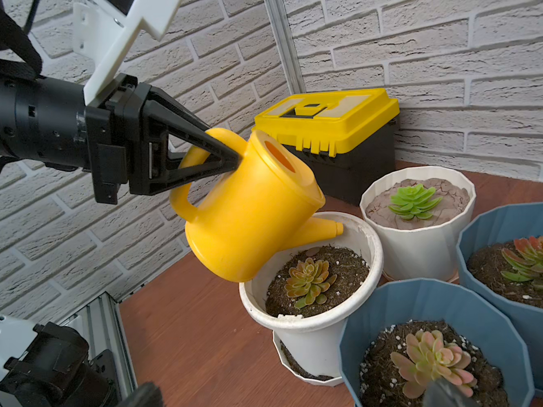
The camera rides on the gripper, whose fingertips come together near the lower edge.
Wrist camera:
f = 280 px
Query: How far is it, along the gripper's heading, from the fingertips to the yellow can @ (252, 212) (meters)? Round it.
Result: Around 0.18 m to go.
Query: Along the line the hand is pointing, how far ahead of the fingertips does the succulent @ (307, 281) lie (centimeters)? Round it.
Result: Roughly 21 cm ahead of the tips.
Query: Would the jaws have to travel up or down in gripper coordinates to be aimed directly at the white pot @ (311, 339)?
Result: The gripper should go down.
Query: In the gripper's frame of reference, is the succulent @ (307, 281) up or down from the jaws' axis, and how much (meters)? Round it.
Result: Move 0.10 m down.
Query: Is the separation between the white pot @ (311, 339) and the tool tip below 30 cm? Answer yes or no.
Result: Yes.
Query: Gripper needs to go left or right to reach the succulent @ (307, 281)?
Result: Pretty sure it's right.
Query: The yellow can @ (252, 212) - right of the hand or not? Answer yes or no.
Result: No.
